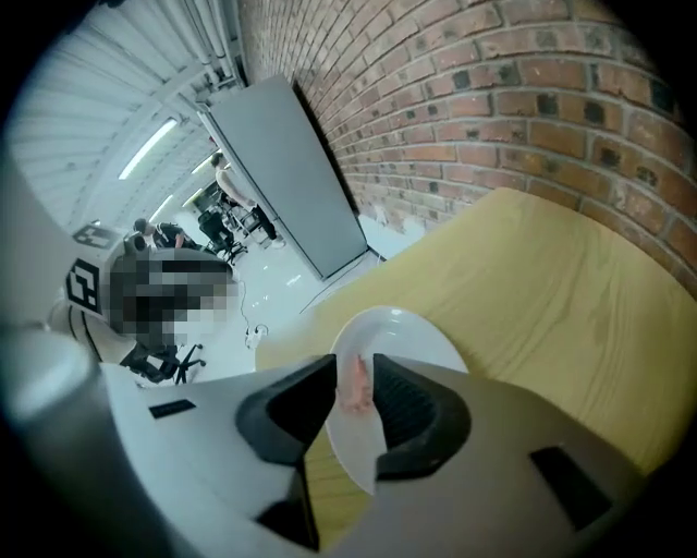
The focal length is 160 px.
Prompt: Which one is closer to the lens, point 282,168 or the pink shrimp at 354,384, in this image?
Response: the pink shrimp at 354,384

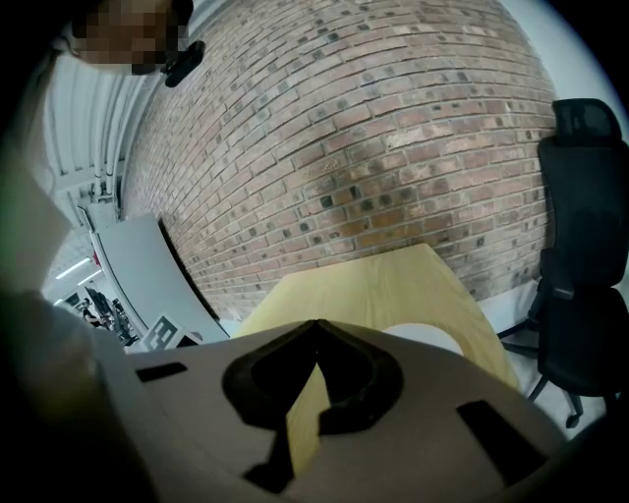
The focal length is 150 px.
Prompt: Which one is closer to the lens, the white plate at 423,337 or the brick wall at 393,148, in this image?
Response: the white plate

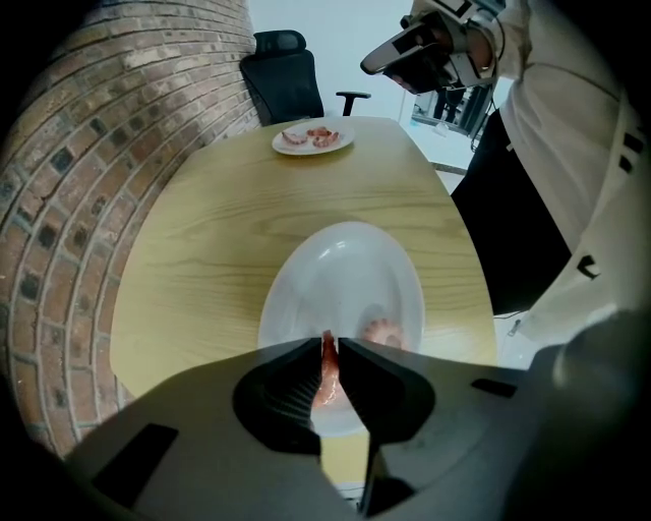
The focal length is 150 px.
Prompt: Which one is closer to the lens, point 213,261 or the shrimps at 318,133, in this image?
Response: point 213,261

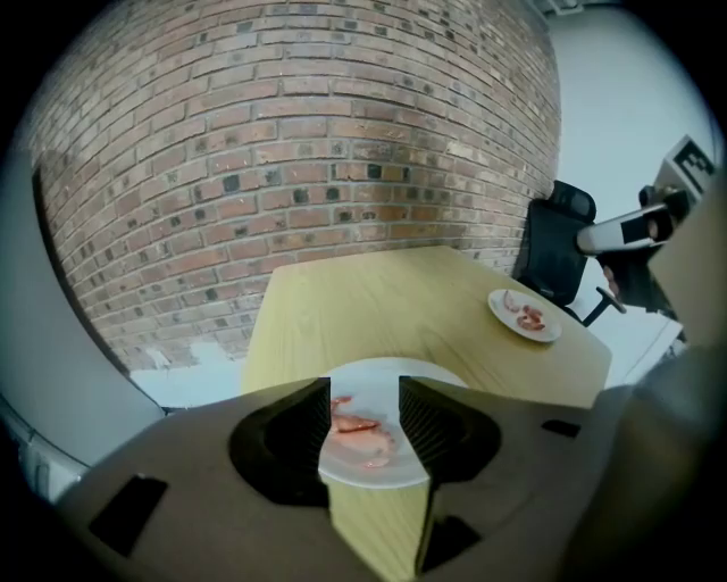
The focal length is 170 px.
Prompt: Which one is closer to the lens, point 285,364 or the pink shrimp at 361,435, in this image?
Response: the pink shrimp at 361,435

